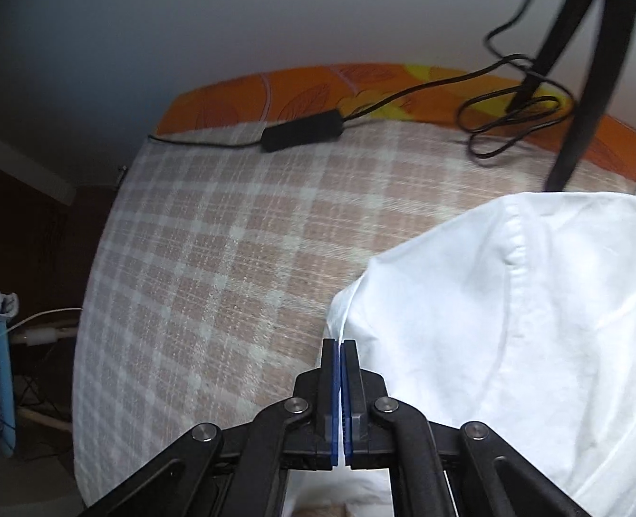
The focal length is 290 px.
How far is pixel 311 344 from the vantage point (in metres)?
0.17

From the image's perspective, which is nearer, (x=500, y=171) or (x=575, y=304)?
(x=575, y=304)

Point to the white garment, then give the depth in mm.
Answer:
[543,320], 128 mm

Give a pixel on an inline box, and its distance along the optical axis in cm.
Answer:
(301, 131), 21.0 cm

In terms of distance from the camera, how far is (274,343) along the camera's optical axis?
174 millimetres

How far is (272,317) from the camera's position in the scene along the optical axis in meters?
0.18

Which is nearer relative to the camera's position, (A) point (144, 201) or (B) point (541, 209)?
(B) point (541, 209)

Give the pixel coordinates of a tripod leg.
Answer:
(582, 106)

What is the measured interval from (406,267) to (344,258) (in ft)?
0.13

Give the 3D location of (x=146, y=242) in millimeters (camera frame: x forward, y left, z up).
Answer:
(233, 156, 15)

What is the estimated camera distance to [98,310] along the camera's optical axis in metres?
0.24

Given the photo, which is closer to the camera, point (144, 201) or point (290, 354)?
point (290, 354)

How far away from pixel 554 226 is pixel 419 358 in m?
0.12

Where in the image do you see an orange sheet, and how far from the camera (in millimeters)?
[307,87], 234 millimeters

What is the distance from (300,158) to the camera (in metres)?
0.21

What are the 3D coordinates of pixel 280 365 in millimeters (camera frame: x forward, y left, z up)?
(169, 23, -65)

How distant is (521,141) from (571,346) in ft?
0.48

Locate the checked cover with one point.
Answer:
(235,248)

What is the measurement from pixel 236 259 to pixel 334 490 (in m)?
0.16

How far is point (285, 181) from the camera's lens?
0.21 m

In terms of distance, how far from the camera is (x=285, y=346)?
0.17 m

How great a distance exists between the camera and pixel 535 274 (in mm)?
135
